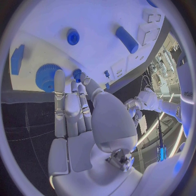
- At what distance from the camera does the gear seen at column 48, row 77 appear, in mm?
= 78
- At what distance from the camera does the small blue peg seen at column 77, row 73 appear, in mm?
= 116
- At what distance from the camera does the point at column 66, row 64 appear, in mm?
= 92
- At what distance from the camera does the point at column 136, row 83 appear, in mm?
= 638
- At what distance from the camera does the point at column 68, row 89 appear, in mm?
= 174
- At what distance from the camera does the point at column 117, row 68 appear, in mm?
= 190
